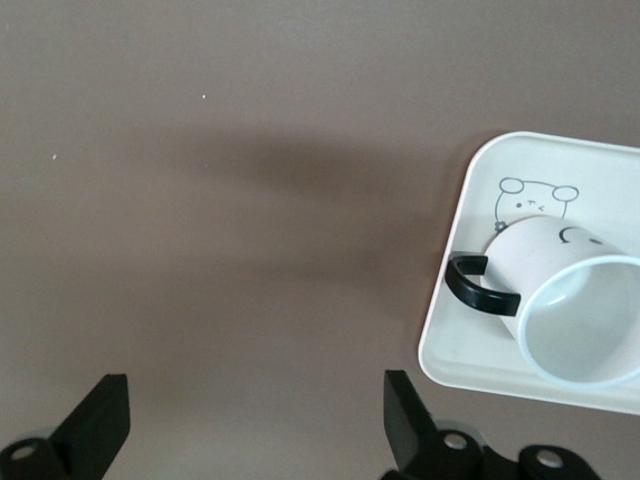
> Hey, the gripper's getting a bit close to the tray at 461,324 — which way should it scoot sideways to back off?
Left
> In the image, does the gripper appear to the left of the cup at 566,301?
Yep
